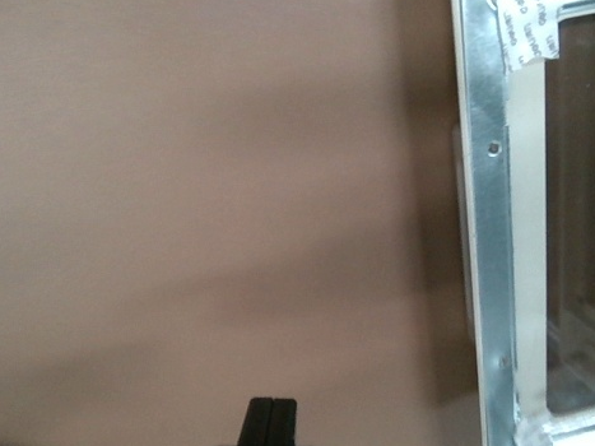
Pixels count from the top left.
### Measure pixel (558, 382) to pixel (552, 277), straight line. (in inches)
3.2

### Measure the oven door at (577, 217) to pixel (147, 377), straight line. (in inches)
10.5

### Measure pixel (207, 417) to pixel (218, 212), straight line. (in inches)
4.9

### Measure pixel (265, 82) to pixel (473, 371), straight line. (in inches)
8.6

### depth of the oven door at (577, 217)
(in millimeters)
288

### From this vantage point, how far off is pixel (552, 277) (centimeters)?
29.7

